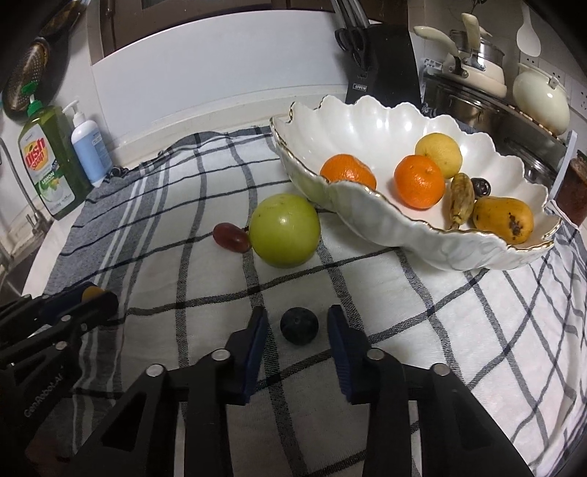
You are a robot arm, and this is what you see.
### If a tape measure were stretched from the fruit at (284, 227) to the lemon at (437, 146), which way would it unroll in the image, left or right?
right

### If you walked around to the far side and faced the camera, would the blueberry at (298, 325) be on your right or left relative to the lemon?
right

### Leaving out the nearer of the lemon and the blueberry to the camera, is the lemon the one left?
yes

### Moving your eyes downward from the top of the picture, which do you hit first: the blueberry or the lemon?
the lemon

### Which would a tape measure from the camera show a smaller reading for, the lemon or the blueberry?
the blueberry

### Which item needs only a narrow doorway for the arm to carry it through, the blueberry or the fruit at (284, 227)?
the blueberry

